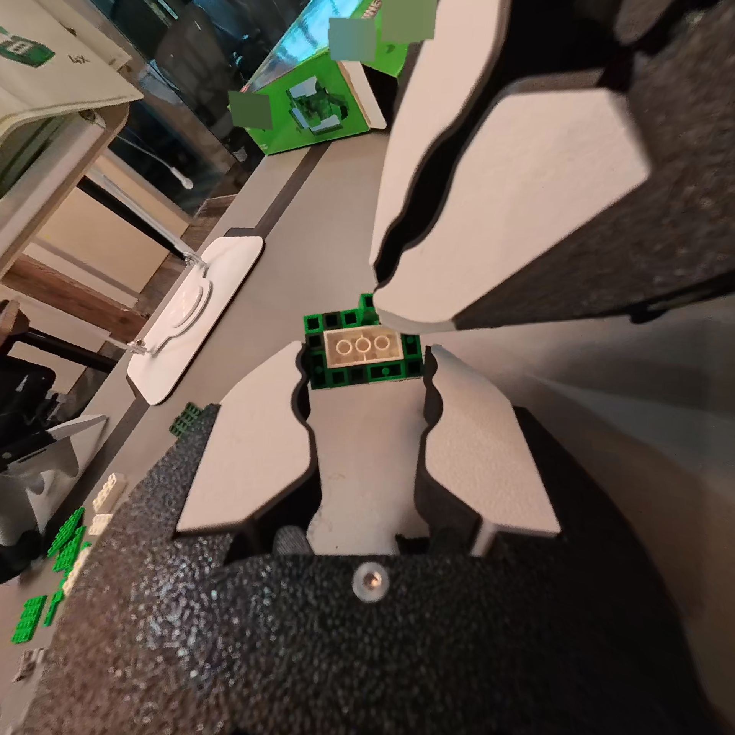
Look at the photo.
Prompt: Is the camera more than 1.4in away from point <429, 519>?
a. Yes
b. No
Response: a

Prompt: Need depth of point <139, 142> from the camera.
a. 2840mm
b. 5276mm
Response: a

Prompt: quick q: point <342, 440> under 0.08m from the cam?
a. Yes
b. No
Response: b

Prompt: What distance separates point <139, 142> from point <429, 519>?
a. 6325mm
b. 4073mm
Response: b

